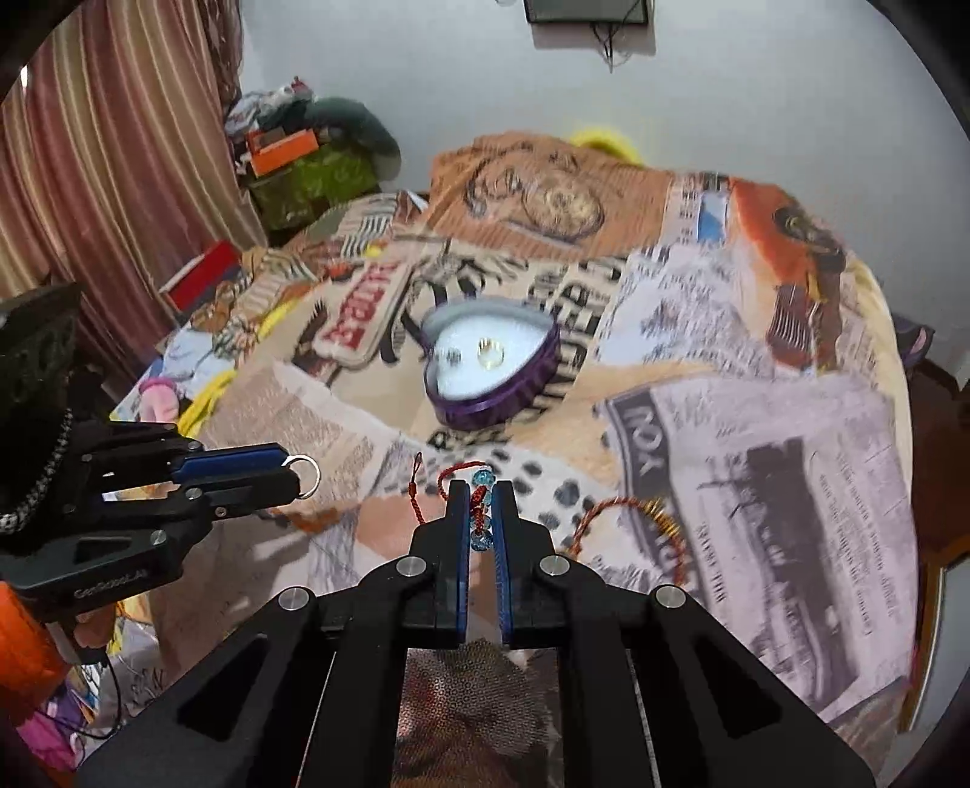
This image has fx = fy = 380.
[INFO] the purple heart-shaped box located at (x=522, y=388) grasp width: 0.092 m.
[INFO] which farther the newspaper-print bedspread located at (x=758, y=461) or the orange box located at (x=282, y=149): The orange box.
